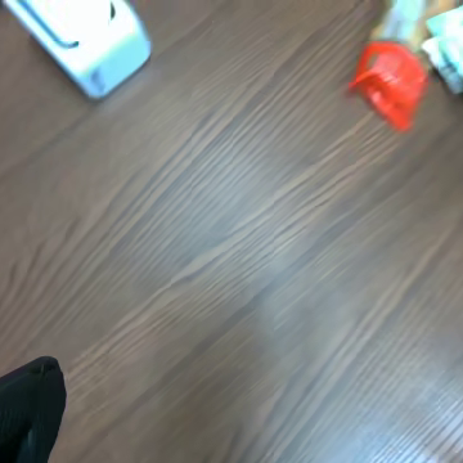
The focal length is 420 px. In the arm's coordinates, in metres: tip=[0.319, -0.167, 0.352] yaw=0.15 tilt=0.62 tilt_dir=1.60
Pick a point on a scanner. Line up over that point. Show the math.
Scanner: pixel (82, 37)
Going straight down, the gripper lands at: (244, 316)
Error right in the image ≈ -0.169 m
Error up in the image ≈ 0.273 m
Image right, in the arm's axes = (cos(yaw), sin(yaw)) = (cos(0.15), sin(0.15)) = (0.989, 0.149)
Image up, in the arm's axes = (-sin(yaw), cos(yaw)) = (-0.149, 0.989)
Move = error right · image right + error up · image up = -0.169 · (0.989, 0.149) + 0.273 · (-0.149, 0.989) = (-0.208, 0.245) m
New position = tip + move = (0.319, -0.167) + (-0.208, 0.245) = (0.111, 0.078) m
Length of the move = √((-0.208)² + 0.245²) = 0.321 m
Lined up before moving (within 0.02 m)? 0.321 ≥ 0.02, so no
